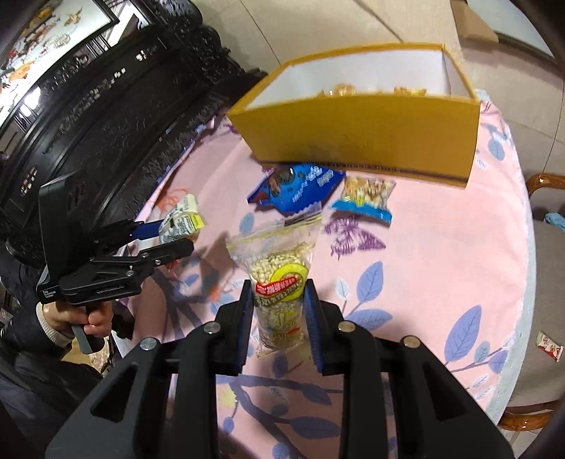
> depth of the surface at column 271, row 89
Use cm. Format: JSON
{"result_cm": 34.9}
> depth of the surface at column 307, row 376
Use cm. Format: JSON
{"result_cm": 17.7}
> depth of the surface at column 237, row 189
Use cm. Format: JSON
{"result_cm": 38.1}
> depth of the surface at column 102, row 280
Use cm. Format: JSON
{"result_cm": 12.6}
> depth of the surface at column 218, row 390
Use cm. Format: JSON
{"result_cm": 20.1}
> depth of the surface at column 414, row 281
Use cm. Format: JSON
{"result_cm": 18.1}
